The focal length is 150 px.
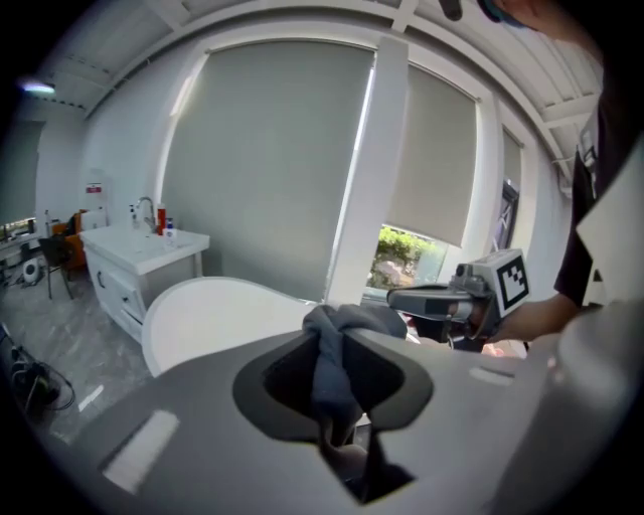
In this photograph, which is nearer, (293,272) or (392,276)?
(293,272)

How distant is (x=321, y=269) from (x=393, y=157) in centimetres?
81.3

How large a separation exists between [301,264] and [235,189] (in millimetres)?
678

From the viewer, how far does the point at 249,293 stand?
800 mm

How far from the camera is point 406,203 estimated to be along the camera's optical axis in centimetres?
89.6

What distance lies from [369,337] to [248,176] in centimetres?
110.5

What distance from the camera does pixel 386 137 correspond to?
0.676 metres

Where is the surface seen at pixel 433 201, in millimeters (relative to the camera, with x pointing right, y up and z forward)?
(745, 379, 888)

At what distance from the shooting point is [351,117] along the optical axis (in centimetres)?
76.0

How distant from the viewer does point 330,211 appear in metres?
0.922

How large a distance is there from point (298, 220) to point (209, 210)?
0.673 m

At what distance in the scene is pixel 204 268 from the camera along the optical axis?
101.6 cm

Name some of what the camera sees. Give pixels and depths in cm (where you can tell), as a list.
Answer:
- red-capped bottle (162,216)
- white pillar (364,172): 72.9 cm

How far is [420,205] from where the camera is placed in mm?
897

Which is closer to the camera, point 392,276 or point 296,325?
point 296,325

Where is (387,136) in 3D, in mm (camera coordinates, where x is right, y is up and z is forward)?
(344, 667, 674)

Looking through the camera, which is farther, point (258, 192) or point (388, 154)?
point (258, 192)

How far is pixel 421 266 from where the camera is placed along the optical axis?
1.213 meters
